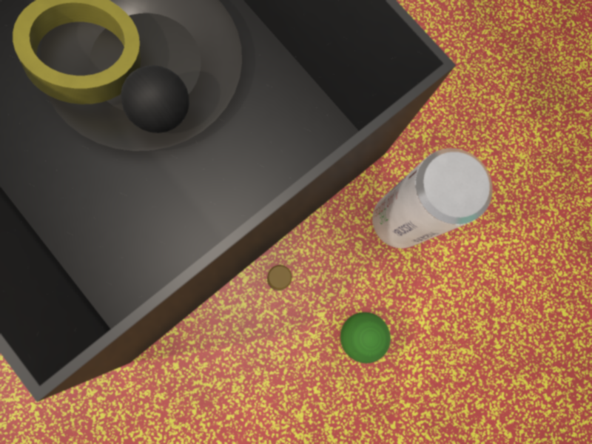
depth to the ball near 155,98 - 37.9 centimeters.
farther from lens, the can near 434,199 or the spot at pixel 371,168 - The spot at pixel 371,168.
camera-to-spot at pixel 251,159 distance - 44.0 centimeters.
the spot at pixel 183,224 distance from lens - 42.5 centimeters.
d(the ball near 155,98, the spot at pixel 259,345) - 22.7 centimeters.
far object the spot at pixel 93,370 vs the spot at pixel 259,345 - The spot at pixel 259,345.
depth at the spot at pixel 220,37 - 44.7 centimeters.
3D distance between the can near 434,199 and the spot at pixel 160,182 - 24.9 centimeters.
